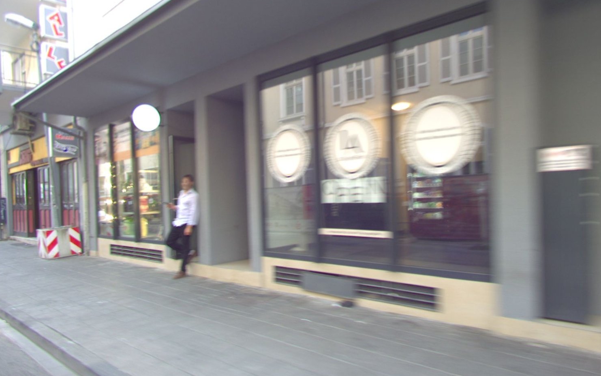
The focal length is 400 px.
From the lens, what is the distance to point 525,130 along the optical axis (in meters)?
3.58

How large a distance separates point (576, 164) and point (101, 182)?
1056 cm

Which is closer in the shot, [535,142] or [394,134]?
[535,142]

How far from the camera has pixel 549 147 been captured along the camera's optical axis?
11.7ft

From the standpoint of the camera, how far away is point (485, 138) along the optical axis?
387 cm

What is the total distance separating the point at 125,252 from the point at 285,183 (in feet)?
18.0

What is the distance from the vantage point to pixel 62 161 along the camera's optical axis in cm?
1258

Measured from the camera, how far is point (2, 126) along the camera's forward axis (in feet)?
56.8

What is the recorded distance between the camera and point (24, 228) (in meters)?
16.1

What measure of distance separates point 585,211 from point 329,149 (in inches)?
112

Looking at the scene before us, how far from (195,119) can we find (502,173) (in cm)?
639

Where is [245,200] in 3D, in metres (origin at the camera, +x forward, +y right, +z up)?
(7.59, -1.03, -0.23)

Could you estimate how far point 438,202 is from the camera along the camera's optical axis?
13.6ft

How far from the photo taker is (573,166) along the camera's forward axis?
344 cm

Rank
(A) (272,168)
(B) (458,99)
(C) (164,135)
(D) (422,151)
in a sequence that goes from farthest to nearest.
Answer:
(C) (164,135), (A) (272,168), (D) (422,151), (B) (458,99)

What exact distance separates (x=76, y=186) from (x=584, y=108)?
40.7 feet

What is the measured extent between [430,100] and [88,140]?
959 centimetres

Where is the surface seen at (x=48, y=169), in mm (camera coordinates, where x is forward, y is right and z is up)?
(13804, -8326, 579)

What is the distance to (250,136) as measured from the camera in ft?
25.2

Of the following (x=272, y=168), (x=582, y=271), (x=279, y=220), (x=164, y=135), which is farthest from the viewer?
(x=164, y=135)

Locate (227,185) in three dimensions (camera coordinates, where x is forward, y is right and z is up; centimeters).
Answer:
(731, -131, 3)

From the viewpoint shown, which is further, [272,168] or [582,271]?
[272,168]
